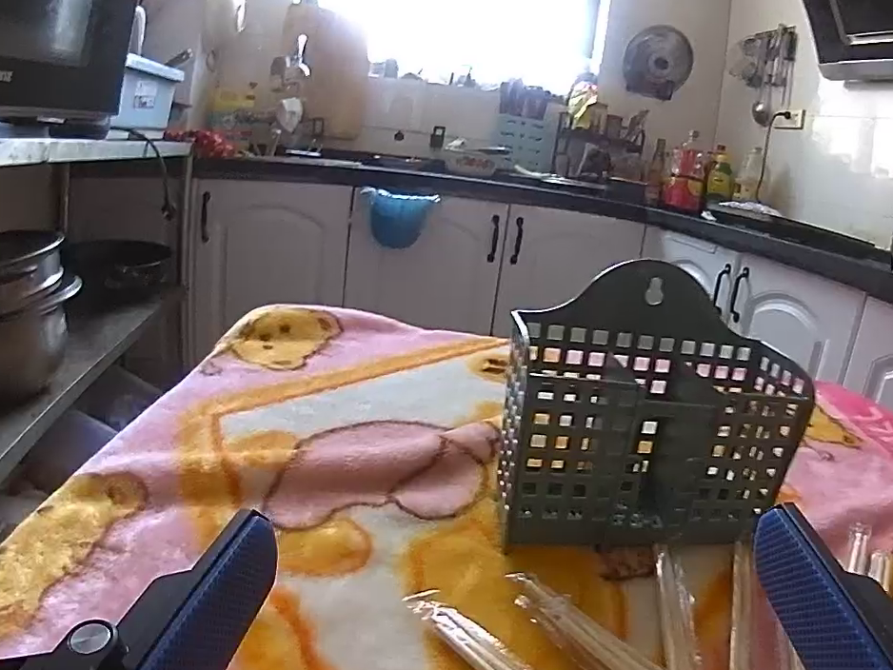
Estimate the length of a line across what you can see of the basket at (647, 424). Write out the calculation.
True size: about 17.1 cm
Opposite edges: (656, 262), (656, 541)
Size in the image = 541 - 262 = 279 px
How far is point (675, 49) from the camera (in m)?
1.973
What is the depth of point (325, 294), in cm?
145.9
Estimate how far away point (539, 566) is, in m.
0.310
